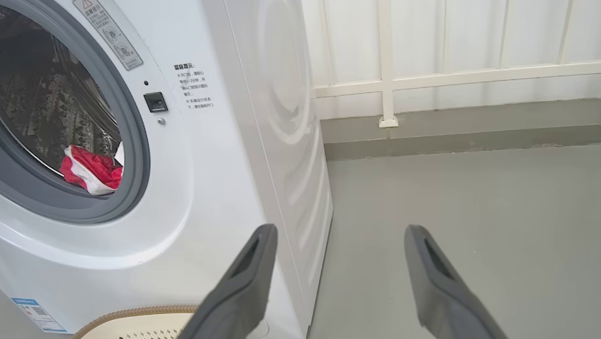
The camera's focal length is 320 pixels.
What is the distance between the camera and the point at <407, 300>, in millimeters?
612 mm

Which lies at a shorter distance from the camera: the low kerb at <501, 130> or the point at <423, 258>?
The point at <423, 258>

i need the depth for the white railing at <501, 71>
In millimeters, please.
1062 mm

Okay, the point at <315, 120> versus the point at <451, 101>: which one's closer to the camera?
The point at <315, 120>

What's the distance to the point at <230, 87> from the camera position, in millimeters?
359 mm

